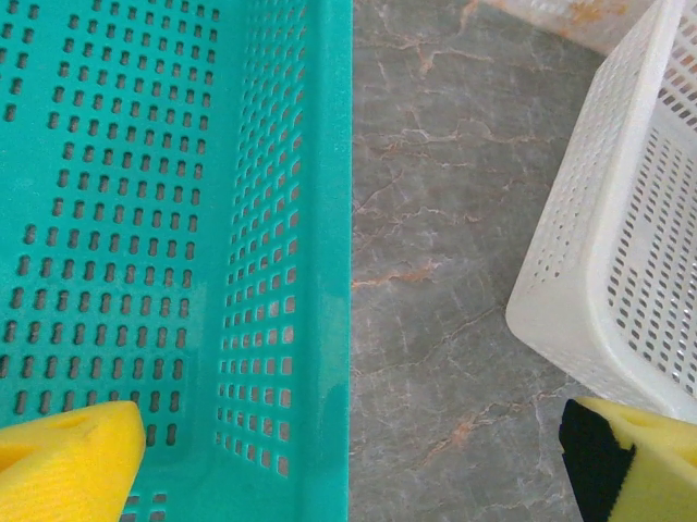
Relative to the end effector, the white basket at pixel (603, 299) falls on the right.
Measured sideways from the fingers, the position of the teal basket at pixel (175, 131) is ten centimetres left.
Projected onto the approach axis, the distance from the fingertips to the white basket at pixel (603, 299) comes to nine centimetres.
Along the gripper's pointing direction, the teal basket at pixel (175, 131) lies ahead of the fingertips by seventeen centimetres.
